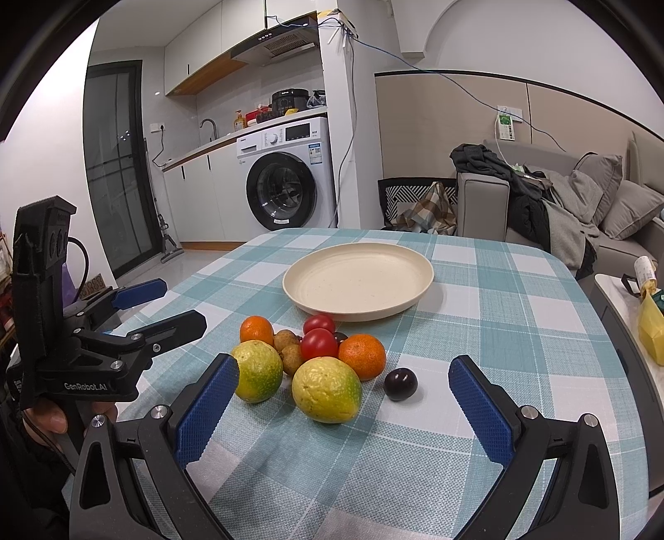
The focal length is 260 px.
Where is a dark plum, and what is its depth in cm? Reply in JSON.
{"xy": [400, 383], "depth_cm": 17.8}
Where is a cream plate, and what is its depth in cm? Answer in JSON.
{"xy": [358, 283], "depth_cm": 35.0}
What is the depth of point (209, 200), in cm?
172.7
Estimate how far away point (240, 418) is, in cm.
17.8
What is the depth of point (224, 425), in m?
0.17
